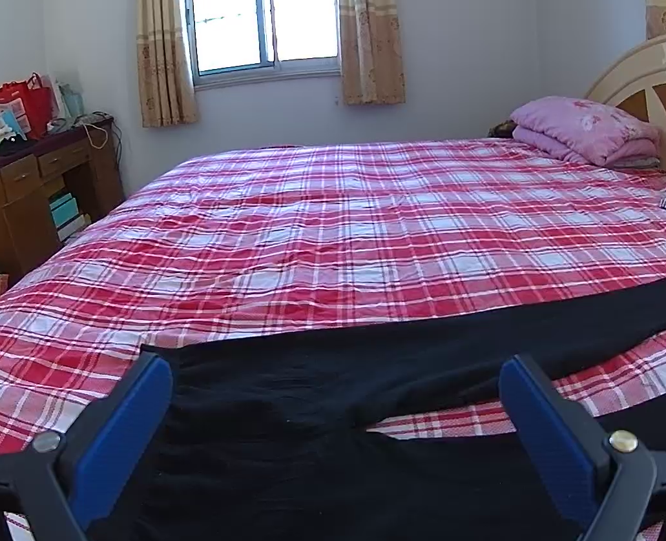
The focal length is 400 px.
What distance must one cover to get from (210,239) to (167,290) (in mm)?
193

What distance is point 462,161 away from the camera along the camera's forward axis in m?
1.216

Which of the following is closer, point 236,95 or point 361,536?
point 361,536

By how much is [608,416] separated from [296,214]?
0.714m

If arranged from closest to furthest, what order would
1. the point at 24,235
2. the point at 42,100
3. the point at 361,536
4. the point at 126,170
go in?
the point at 361,536 < the point at 24,235 < the point at 42,100 < the point at 126,170

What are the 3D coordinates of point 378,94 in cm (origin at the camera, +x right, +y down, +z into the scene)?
(26.0, -100.3, 209.5)

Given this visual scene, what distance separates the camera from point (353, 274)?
2.031 feet

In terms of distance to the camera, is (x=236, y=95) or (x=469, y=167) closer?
(x=469, y=167)

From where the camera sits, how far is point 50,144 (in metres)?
1.659

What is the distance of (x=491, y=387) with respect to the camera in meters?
0.370

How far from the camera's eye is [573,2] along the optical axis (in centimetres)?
145.4

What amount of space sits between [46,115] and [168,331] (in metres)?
2.349

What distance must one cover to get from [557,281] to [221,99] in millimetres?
2259

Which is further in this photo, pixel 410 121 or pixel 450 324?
pixel 410 121

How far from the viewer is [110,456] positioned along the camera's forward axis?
0.074 meters

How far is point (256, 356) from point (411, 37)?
7.321 ft

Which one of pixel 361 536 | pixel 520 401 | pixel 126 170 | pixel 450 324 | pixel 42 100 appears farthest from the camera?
pixel 126 170

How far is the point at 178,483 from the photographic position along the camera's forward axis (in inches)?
11.22

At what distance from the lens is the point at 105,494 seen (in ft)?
0.228

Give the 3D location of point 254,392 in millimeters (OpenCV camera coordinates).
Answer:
(-82, 128, 394)

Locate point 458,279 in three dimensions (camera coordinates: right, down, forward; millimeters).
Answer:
(190, 16, 579)

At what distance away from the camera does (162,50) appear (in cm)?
197.4

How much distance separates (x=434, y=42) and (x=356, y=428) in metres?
2.334
